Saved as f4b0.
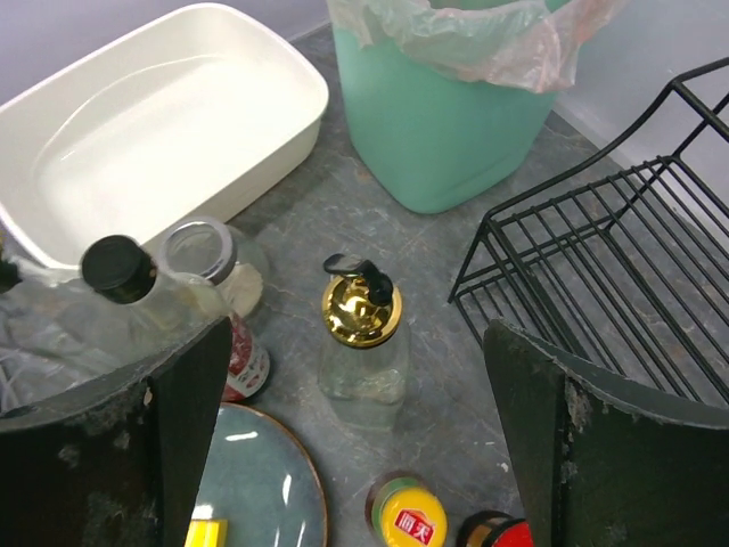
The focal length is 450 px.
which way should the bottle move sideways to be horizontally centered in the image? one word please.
Right.

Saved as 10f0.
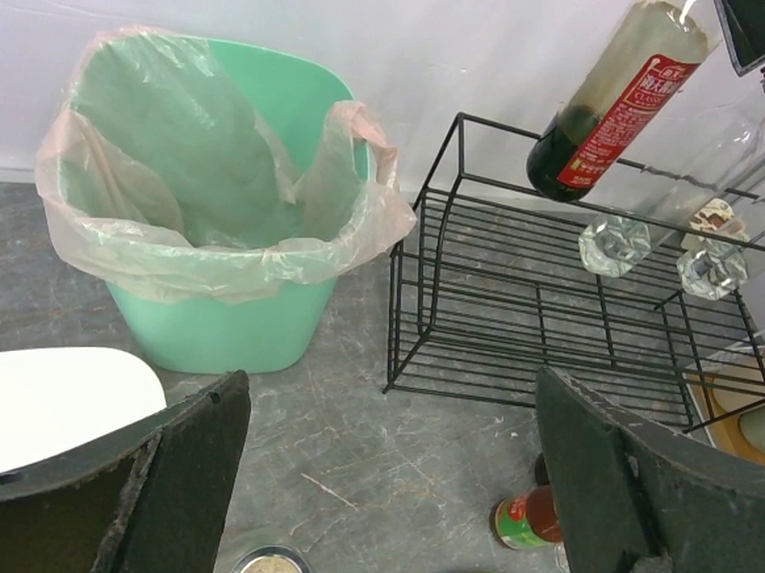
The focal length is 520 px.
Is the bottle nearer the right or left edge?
Right.

